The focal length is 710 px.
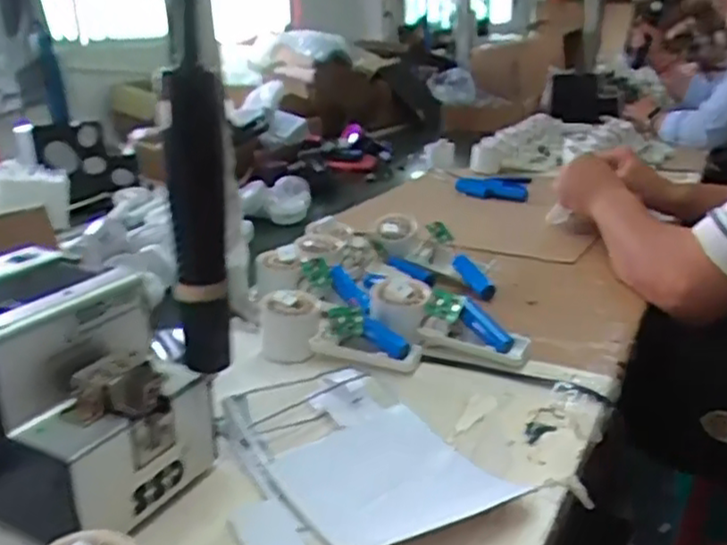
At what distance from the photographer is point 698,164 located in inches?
55.66

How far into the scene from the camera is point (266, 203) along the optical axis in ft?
3.988

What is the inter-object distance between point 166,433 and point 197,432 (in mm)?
35

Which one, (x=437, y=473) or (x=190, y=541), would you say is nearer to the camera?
(x=190, y=541)

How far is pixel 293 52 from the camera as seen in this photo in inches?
85.15

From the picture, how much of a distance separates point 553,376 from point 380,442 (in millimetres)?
187

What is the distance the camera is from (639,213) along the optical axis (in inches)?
35.43

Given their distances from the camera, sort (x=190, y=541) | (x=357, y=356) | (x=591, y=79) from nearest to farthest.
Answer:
(x=190, y=541) < (x=357, y=356) < (x=591, y=79)

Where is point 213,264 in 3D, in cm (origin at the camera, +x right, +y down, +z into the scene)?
(-9.9, -0.5, 46.8)

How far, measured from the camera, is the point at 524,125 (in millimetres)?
1591

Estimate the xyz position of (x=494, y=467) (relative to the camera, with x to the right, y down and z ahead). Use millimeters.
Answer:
(97, 145, 529)

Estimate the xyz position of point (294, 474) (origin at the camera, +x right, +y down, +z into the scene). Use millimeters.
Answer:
(-49, 145, 510)

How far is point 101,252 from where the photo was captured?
3.013 feet

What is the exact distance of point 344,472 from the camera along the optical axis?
0.508m

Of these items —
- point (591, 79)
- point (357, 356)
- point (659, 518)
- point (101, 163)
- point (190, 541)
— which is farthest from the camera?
point (591, 79)

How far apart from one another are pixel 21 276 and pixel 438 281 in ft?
1.566

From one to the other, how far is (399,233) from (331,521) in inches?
19.12

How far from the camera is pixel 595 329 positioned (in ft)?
2.585

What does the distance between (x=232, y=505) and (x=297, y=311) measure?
0.747ft

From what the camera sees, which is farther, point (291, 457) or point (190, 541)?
point (291, 457)

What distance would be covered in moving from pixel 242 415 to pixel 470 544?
19.8 cm

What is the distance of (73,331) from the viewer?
18.29 inches
